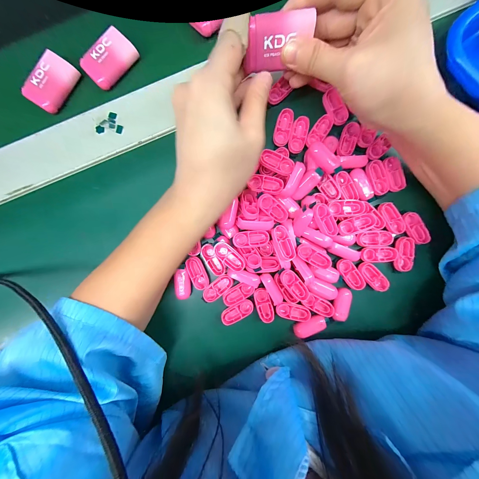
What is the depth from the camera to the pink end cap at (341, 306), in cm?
21.7
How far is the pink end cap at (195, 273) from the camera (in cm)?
21.2
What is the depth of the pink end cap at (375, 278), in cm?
21.6
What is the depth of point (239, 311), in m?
0.210
